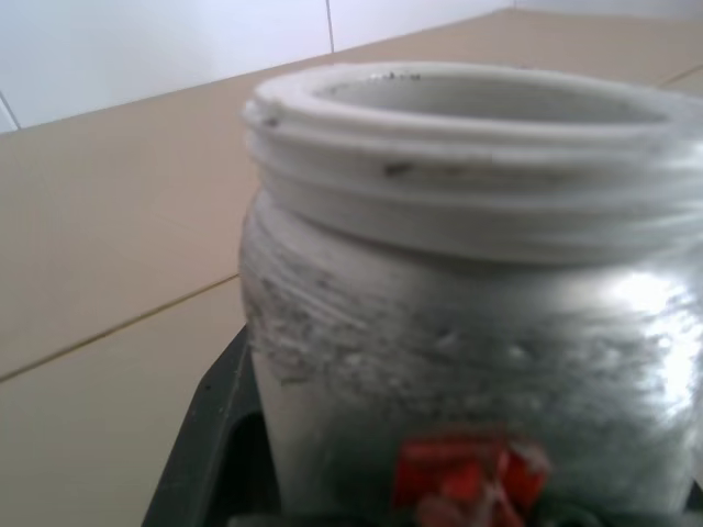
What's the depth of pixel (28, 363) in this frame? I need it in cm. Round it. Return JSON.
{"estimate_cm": 17}
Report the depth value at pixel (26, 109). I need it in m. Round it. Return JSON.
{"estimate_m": 0.44}
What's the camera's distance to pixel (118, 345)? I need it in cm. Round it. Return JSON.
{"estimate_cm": 17}
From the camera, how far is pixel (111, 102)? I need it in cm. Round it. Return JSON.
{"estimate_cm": 48}
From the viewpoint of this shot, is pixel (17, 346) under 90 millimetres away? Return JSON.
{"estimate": false}
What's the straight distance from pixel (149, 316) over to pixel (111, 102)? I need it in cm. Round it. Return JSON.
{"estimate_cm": 40}
